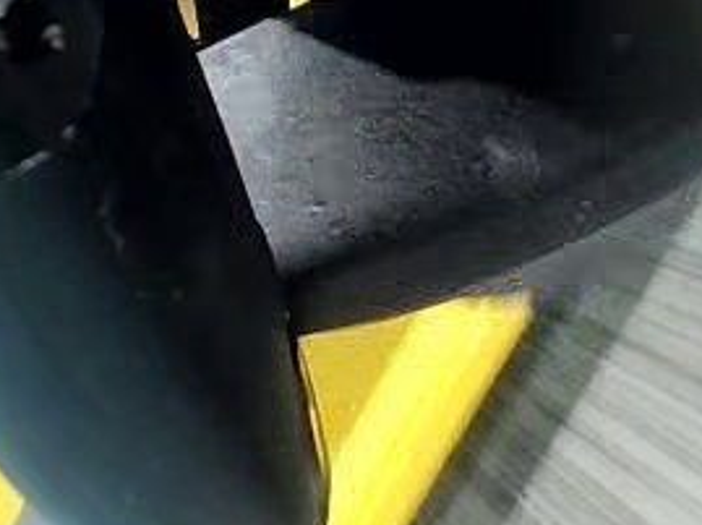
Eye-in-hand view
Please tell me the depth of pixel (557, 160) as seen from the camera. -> 8.1 cm
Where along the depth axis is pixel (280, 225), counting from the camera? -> 7.9 cm
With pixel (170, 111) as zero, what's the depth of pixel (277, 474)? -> 2.1 cm
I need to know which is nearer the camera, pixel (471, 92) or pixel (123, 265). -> pixel (123, 265)
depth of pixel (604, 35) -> 8.4 cm
